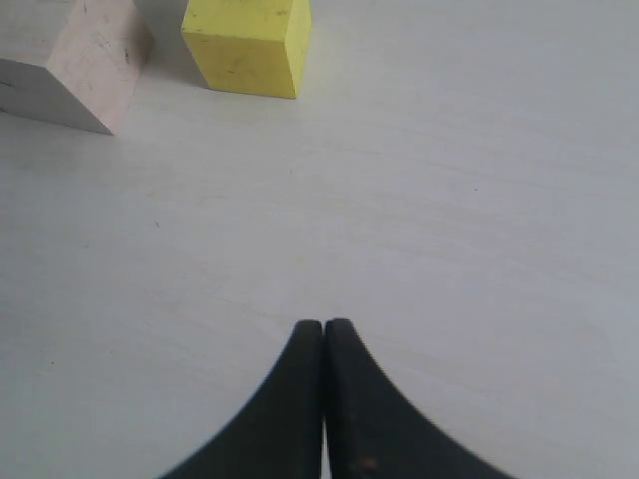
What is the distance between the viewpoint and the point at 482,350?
0.273 m

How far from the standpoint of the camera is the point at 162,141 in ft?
1.071

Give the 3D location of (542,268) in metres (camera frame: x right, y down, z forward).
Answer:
(0.129, 0.028, 0.284)

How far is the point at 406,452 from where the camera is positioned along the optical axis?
66 mm

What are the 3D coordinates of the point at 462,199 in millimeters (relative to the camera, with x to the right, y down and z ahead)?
(88, -13, 300)

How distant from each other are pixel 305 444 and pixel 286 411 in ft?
0.033

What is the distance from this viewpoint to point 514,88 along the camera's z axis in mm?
320

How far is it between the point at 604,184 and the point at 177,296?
0.264 metres

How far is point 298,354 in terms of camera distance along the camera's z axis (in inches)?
3.83

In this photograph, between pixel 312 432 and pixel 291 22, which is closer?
pixel 312 432

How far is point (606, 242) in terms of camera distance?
28.6cm

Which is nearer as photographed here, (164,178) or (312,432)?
(312,432)

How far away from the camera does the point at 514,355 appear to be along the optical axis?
27.1 centimetres

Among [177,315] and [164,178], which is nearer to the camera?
[177,315]

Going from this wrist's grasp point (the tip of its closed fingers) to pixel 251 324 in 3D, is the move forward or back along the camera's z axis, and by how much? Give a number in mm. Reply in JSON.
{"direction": "forward", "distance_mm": 166}

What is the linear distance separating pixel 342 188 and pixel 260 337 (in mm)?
103

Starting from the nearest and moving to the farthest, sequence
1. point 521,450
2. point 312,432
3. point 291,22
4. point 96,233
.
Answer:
point 312,432 < point 521,450 < point 291,22 < point 96,233

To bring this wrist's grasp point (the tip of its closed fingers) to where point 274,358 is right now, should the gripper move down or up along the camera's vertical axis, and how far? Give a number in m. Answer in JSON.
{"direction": "down", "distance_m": 0.045}

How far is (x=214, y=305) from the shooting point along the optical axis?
291 millimetres

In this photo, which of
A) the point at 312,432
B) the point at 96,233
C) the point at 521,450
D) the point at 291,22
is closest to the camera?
the point at 312,432

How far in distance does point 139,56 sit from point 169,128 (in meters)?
0.055

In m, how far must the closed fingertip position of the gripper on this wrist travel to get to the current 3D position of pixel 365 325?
0.165

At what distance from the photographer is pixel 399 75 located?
0.328 meters

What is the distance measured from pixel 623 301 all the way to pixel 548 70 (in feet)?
0.496

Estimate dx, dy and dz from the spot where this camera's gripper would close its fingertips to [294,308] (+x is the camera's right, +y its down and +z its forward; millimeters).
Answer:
(-16, 18, 167)

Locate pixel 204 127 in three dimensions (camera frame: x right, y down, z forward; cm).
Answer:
(-7.6, -6.2, 32.8)
